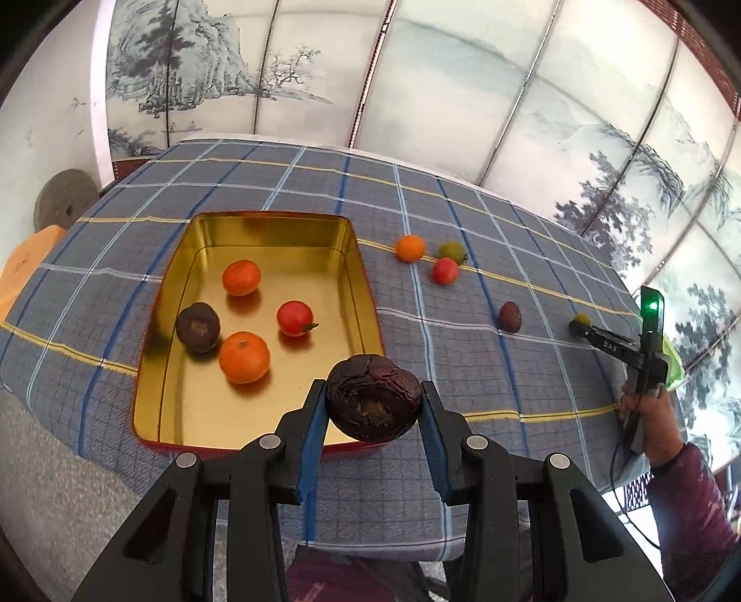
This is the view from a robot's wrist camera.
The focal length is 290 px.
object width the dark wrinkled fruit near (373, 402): 3.5 cm
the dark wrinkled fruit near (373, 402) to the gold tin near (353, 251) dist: 21.1 cm
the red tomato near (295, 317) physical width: 3.2 cm
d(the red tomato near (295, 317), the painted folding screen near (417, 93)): 90.9 cm
